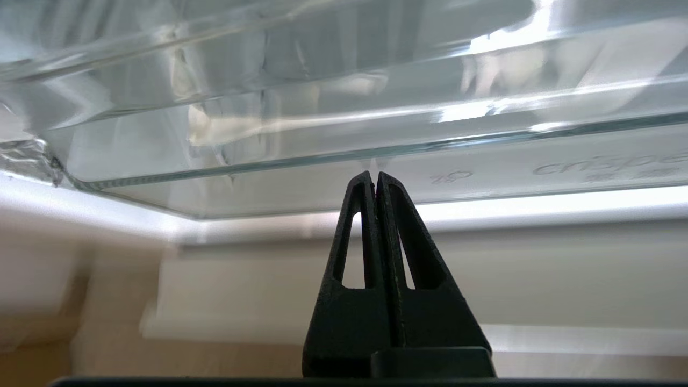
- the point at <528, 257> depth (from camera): 21.3 centimeters
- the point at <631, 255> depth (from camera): 19.7 centimeters
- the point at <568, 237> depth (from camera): 21.0 centimeters
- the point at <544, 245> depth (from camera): 21.2 centimeters
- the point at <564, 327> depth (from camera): 19.7 centimeters
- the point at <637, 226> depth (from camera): 20.3 centimeters
